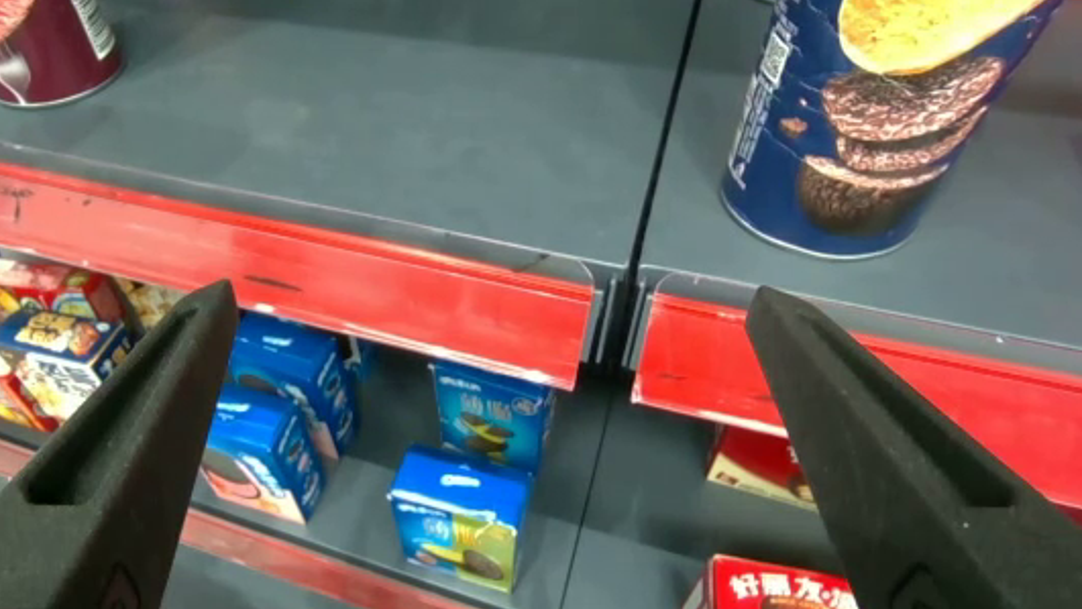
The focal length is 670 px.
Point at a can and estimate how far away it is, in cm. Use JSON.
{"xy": [903, 33], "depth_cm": 16.9}
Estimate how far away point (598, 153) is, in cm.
27.5
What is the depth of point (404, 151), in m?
0.285
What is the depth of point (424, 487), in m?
0.483
